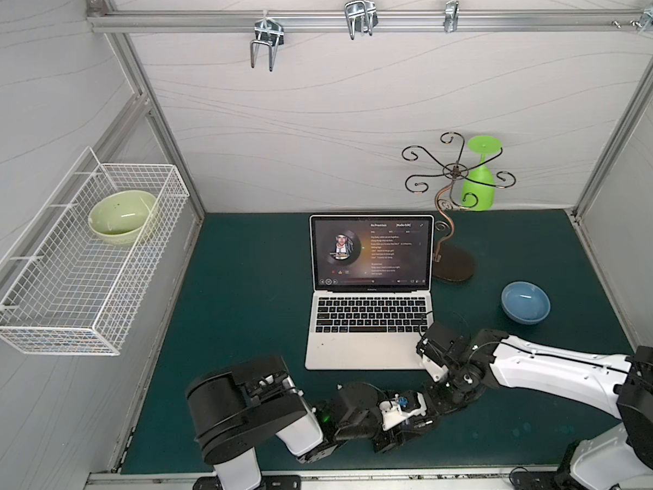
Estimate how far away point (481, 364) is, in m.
0.598
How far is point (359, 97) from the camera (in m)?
0.967
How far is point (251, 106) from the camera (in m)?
0.999
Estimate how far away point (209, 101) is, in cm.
99.1
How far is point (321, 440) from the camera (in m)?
0.648
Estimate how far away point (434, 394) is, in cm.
74.7
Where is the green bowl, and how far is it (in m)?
(117, 217), 0.746 m
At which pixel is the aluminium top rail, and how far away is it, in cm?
(97, 19), 78.0 cm
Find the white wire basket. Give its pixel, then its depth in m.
(77, 277), 0.696 m
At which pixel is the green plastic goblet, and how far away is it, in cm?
(478, 190), 97.6 cm
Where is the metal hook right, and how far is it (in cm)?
(652, 7), 78.0 cm
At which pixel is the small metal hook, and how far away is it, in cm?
(450, 22), 79.5 cm
